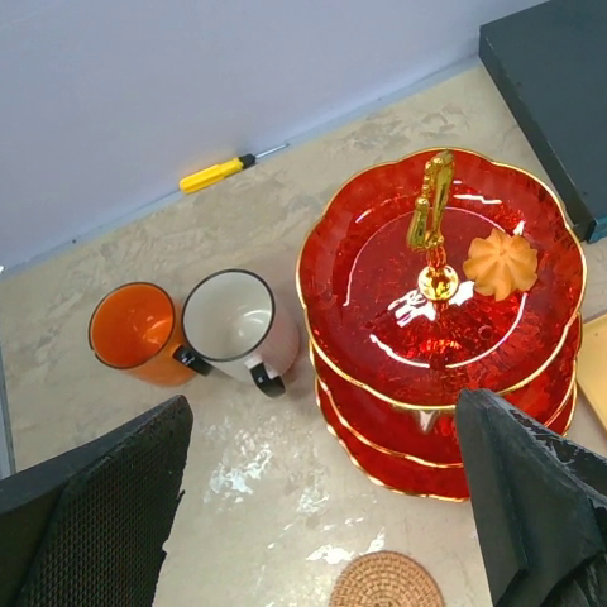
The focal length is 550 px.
Query: To get to the white mug at (235, 328) in this view, which way must the orange mug at (134, 325) slide, left or right?
Result: right
Query: Taking the orange mug at (134, 325) as the reference point, is the yellow screwdriver at (235, 165) to the right or to the left in the picture?
Result: right
Query: From what you can see, is the white mug at (235, 328) too wide to fit between fingers opened to 30 centimetres? Yes or no?
Result: no
Query: Is the yellow screwdriver at (235, 165) down or up from the orange mug at (134, 325), going by the image?
Result: up
Query: in the picture, is the white mug at (235, 328) down or up relative to the yellow screwdriver at (235, 165)?
Result: down
